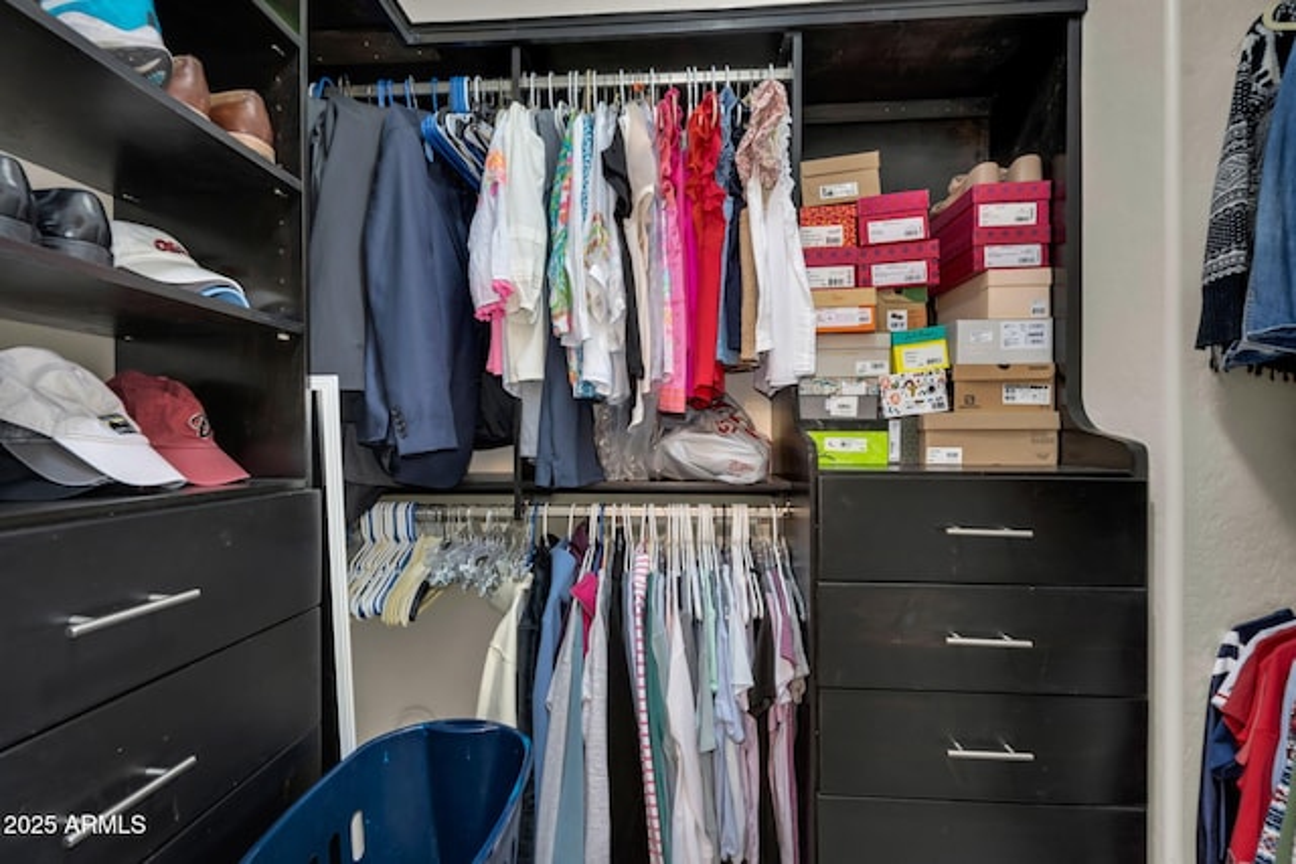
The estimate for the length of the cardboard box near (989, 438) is thirty-one centimetres.
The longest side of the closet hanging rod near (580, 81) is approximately one hundred six centimetres.
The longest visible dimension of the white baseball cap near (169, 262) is twenty-four centimetres.
